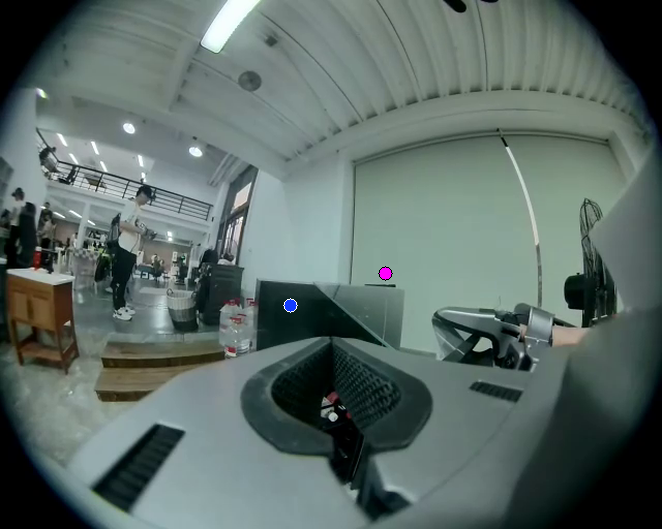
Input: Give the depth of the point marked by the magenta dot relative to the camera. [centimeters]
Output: About 158 cm from the camera.
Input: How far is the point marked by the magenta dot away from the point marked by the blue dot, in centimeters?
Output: About 137 cm.
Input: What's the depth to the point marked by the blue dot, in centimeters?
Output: Looks like 39 cm.
